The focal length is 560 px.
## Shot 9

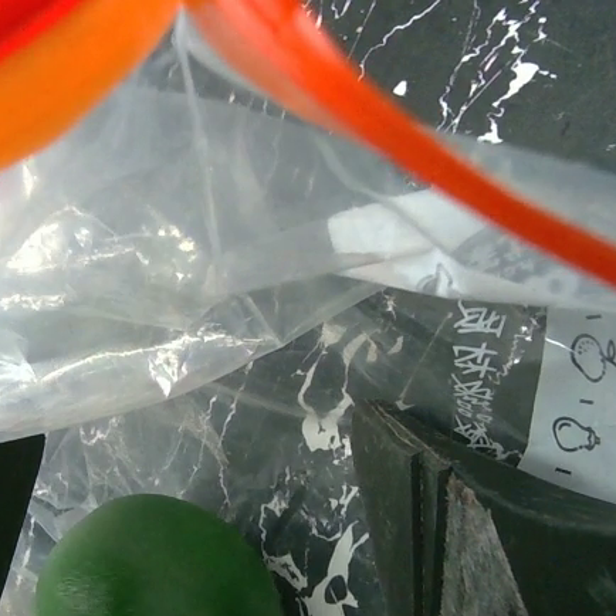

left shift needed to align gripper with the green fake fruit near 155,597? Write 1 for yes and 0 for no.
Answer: 1
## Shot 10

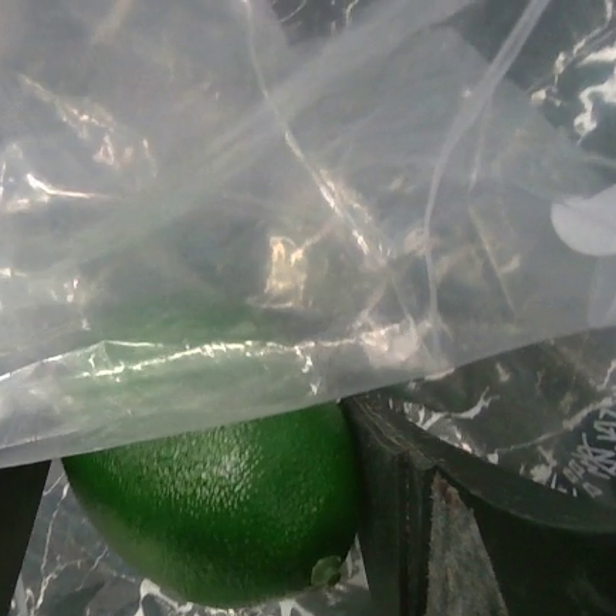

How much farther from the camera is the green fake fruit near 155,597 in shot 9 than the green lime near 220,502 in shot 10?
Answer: 0.031 meters
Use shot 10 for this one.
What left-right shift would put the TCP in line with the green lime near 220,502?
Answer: Right 0.006 meters
